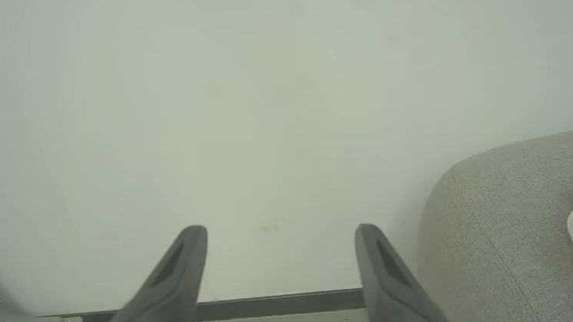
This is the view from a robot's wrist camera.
1. What's the distance from my viewpoint to pixel (324, 196)? Tell me briefly.
Roughly 60.7 centimetres from the viewpoint.
2. Pick the farther one: pixel (388, 309) or pixel (190, 188). Tell me briefly.
The farther one is pixel (190, 188).
3. Give the depth of pixel (213, 66) relative to the camera. Tell me briefly.
Somewhere near 54.5 centimetres.
4. Let me know the depth of pixel (223, 241). Tell me briefly.
About 67.5 centimetres from the camera.
5. Quick one: depth of pixel (165, 109)? Tell me briefly.
About 58.2 centimetres.
6. What's the range from the camera to pixel (229, 125)? Tell me briefly.
Looks like 57.8 centimetres.
7. Not the pixel distance, the real one: how far is pixel (190, 188) from pixel (324, 196)? Tell me briefly.
approx 22.5 centimetres
8. If I drew a straight line from pixel (388, 309) to pixel (229, 125), how long would it be? Tell me briefly.
Approximately 52.0 centimetres.
